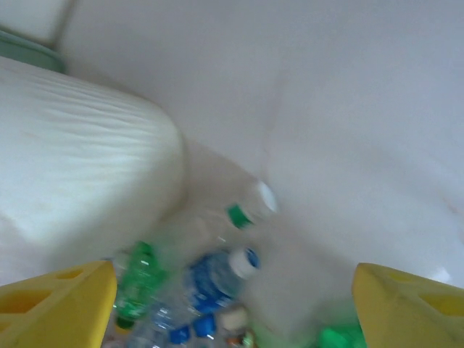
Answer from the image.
After spinning the image half a turn, is the green bottle at [143, 277] on the right-hand side?
Answer: Yes
With left and right reversed by mistake, which of the green bottle at [143, 277] or the white cap at [243, 260] would be picked as 'the one on the left'?
Answer: The white cap
